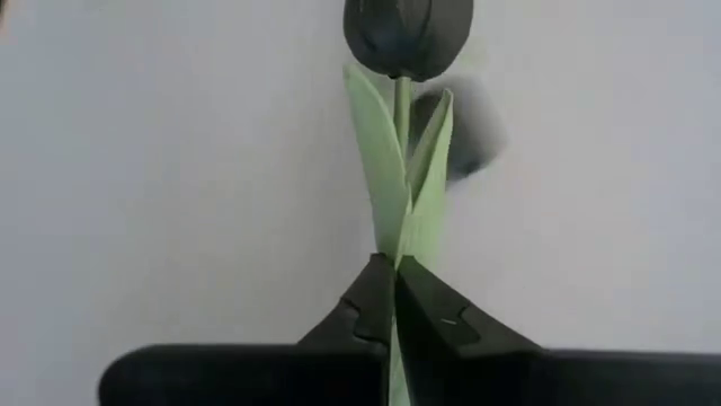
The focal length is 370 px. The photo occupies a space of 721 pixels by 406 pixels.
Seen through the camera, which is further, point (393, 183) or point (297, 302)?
point (297, 302)

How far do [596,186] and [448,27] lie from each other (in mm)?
130

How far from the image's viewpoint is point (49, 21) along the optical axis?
194 millimetres

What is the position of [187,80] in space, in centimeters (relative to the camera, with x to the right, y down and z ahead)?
(-9.2, -6.6, 19.1)

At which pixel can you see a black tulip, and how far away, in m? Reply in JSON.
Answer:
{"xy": [407, 36], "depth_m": 0.109}

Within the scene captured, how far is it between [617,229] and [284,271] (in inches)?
6.76

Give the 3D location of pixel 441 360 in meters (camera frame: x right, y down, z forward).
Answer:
(0.014, 0.027, 0.064)

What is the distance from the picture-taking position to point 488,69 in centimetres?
19.5

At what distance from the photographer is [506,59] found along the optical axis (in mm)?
195

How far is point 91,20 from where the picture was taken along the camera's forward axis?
19.5 cm

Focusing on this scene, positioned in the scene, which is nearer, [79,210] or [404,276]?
[404,276]

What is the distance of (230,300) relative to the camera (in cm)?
17.8

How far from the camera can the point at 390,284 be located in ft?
0.27

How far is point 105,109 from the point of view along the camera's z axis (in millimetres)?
189

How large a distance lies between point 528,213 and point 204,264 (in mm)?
166

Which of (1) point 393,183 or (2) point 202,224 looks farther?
(2) point 202,224

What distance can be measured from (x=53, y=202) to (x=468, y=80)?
0.733 ft

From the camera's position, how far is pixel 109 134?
7.38 inches
